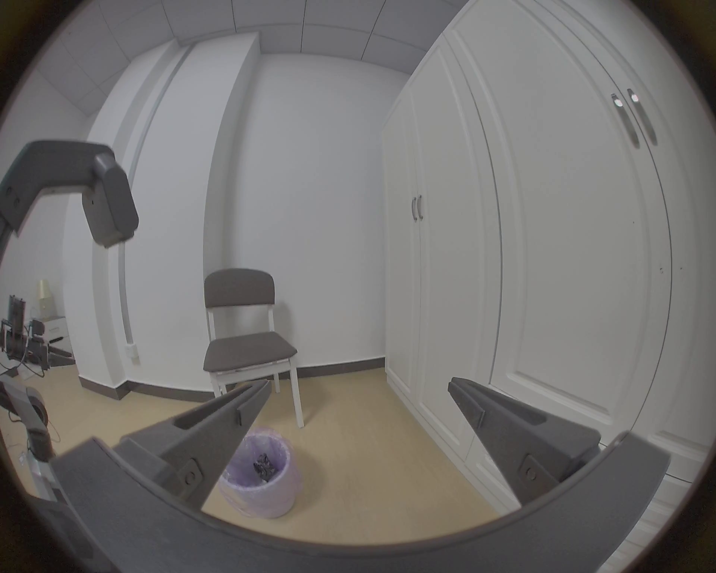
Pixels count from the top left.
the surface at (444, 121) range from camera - 21.2 inches
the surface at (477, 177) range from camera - 18.3 inches
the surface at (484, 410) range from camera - 2.5 inches
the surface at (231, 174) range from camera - 42.1 inches
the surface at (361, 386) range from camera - 47.9 inches
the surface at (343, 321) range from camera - 53.5 inches
